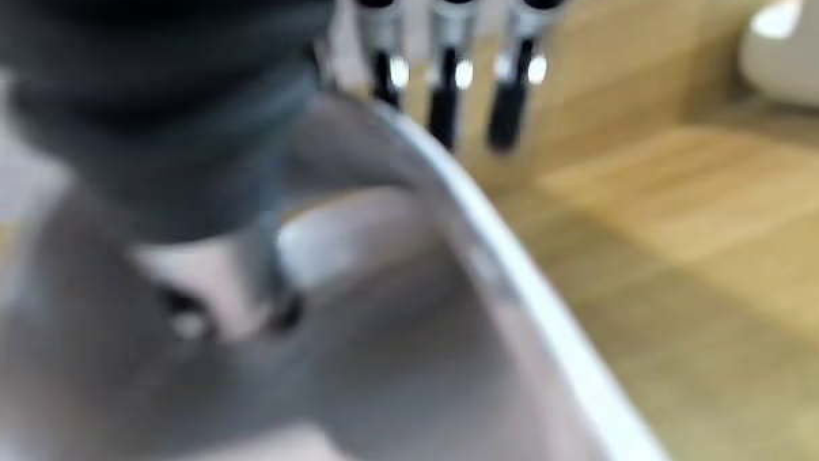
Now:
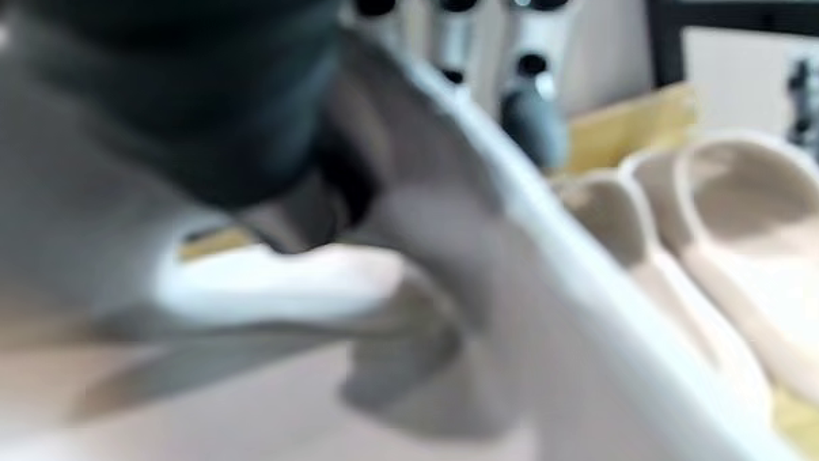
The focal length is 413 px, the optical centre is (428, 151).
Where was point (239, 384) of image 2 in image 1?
out of view
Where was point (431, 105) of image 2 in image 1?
moved
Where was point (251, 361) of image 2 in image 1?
out of view
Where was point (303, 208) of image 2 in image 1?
on the gripper
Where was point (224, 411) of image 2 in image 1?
out of view
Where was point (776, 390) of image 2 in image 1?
out of view
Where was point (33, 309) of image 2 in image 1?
out of view
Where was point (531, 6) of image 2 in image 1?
on the gripper
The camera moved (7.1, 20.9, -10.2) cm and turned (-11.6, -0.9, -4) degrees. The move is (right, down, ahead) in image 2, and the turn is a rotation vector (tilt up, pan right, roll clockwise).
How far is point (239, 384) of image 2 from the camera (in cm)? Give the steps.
In image 1: out of view, so can't triangulate
Depth ≈ 10.9 cm
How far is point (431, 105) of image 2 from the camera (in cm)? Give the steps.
In image 1: it moved, so can't triangulate
Depth ≈ 9.3 cm
